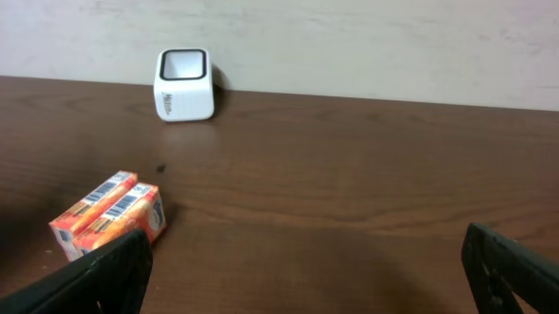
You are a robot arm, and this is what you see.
Centering the tool tip on the orange tissue pack at column 135, row 213 calls for a sideways translation of fourteen centimetres to the left.
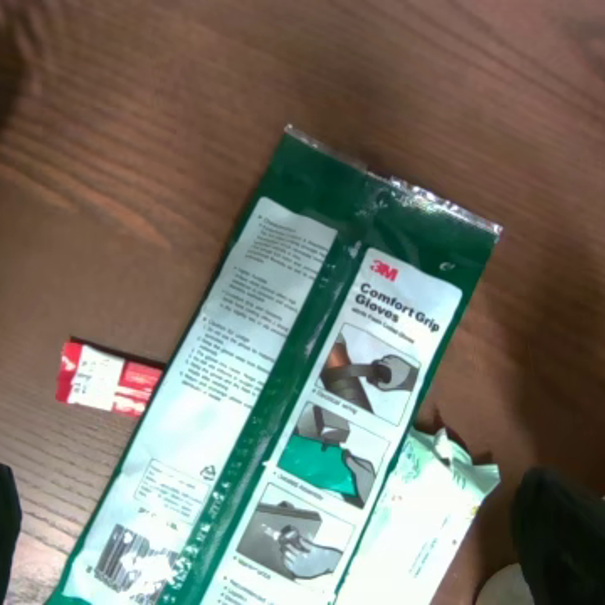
Centering the tool tip on the small red packet at column 110, row 380 calls for a sideways translation of eight centimetres to the left.
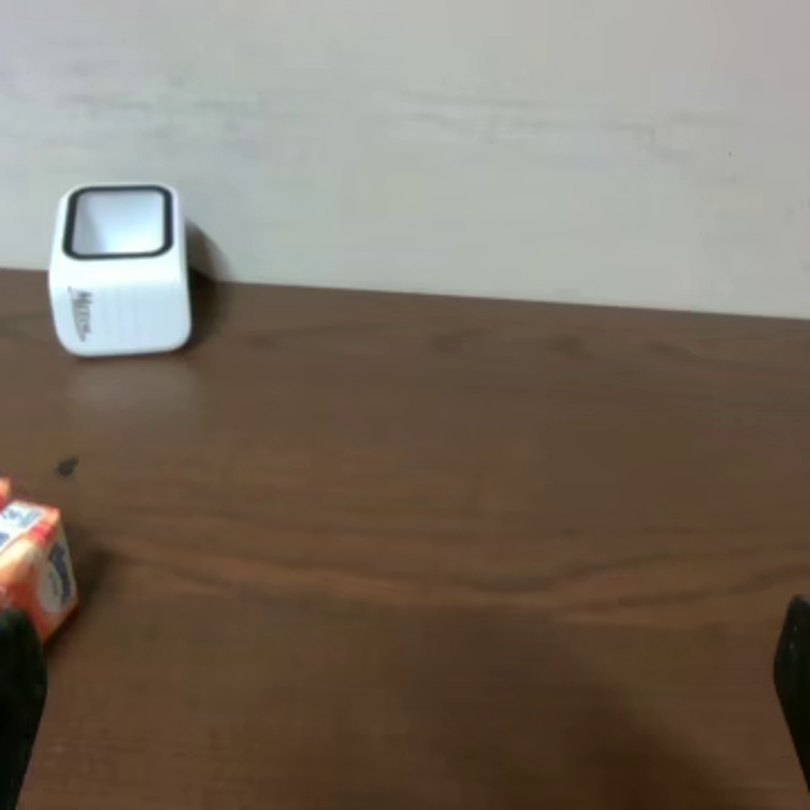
Centering the tool tip on the orange tissue pack at column 5, row 572 calls for a sideways translation of fourteen centimetres to the left.
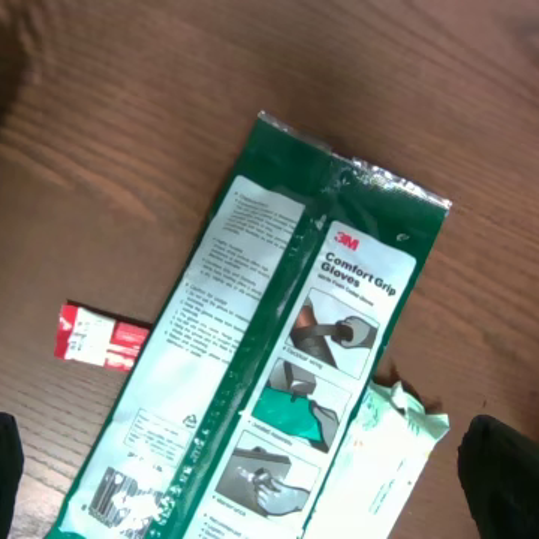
Centering the tool tip on the small red packet at column 102, row 339 calls for a sideways translation of eight centimetres to the left.
